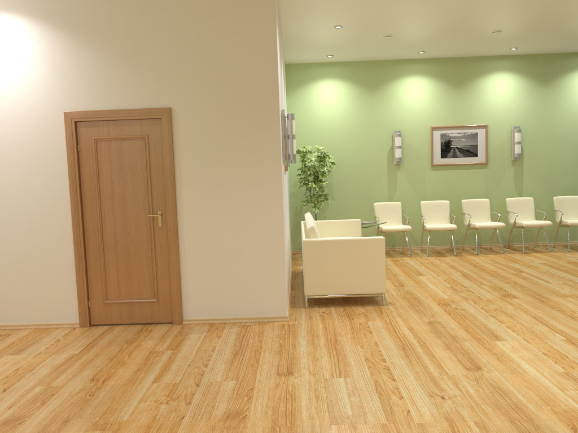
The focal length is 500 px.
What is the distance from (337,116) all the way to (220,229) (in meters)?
4.61

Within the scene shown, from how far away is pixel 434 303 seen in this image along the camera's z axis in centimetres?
541

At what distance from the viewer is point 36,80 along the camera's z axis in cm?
478

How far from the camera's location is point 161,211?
488cm

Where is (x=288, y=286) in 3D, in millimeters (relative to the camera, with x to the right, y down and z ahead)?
(-3, 832, 5973)

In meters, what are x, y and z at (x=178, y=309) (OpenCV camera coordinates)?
(-1.09, 0.92, 4.94)

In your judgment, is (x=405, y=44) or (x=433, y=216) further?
(x=433, y=216)

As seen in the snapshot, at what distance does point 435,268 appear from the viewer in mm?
7241

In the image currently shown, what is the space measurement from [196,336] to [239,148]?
1806 millimetres

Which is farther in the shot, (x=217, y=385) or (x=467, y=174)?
(x=467, y=174)

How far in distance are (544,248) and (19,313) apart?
7.93 meters

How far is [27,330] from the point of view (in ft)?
16.3

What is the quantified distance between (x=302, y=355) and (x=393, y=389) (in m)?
0.90

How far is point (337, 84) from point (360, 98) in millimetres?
483

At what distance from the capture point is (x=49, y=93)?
4790 millimetres

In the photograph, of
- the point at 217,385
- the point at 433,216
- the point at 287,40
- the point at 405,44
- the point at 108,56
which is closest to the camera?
the point at 217,385

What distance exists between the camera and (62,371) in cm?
384

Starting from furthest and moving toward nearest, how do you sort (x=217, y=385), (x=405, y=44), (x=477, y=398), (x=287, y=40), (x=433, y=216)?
(x=433, y=216) > (x=405, y=44) > (x=287, y=40) > (x=217, y=385) > (x=477, y=398)

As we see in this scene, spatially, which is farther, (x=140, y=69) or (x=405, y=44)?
(x=405, y=44)

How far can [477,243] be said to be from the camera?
8.28m

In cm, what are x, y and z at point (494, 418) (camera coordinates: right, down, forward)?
(119, 117, 291)

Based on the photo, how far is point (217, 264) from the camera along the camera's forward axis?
4911 mm

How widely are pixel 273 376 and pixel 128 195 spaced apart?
236cm
